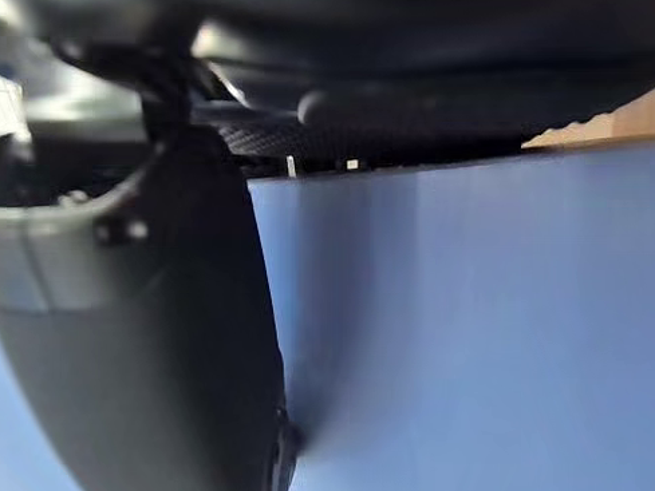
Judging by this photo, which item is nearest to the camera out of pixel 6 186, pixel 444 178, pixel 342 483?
pixel 6 186

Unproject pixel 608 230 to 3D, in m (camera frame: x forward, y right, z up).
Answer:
(0.090, 0.066, 0.004)

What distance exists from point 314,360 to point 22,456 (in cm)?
10.7

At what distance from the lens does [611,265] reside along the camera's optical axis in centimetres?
9.3

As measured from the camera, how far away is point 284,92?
0.190 ft

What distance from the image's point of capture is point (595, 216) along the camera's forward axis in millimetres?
89

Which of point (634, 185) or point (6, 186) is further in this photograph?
point (634, 185)

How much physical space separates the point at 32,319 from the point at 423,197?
69 mm

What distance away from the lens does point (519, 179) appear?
0.281ft

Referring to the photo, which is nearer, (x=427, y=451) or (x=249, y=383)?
(x=249, y=383)

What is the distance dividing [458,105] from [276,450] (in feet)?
0.24

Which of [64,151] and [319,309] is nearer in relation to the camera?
[64,151]

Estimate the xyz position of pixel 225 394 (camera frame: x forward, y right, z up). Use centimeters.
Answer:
(6.2, -1.6, -2.3)

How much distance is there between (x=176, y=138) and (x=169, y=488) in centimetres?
5.2

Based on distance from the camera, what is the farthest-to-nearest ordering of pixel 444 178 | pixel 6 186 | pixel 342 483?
pixel 342 483 > pixel 444 178 > pixel 6 186

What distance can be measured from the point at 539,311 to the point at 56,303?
96 mm

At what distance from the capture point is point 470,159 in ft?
0.28

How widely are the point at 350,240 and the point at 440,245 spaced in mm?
21

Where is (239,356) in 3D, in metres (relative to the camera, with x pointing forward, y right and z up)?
(0.065, -0.014, -0.018)

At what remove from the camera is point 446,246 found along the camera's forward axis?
90 millimetres

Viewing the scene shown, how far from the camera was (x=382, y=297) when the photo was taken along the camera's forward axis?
9.4cm

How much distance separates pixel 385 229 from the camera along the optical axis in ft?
0.29

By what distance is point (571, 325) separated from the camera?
9.7 centimetres
